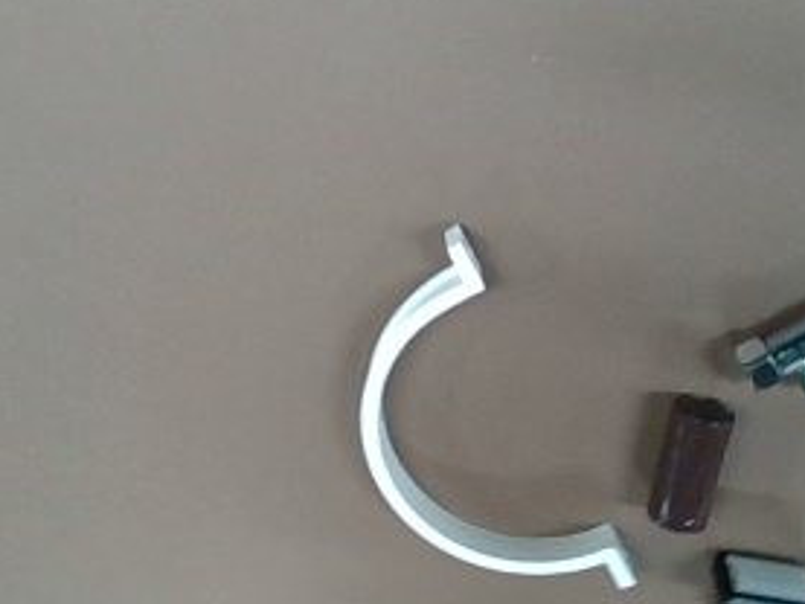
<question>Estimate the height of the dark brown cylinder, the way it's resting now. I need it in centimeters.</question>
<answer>It's 2.3 centimeters tall.</answer>
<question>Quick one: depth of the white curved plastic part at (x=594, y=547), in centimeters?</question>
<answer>Its depth is about 56.2 centimeters.</answer>
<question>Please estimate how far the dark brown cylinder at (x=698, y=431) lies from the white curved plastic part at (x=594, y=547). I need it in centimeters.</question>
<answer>Estimated: 8.3 centimeters.</answer>
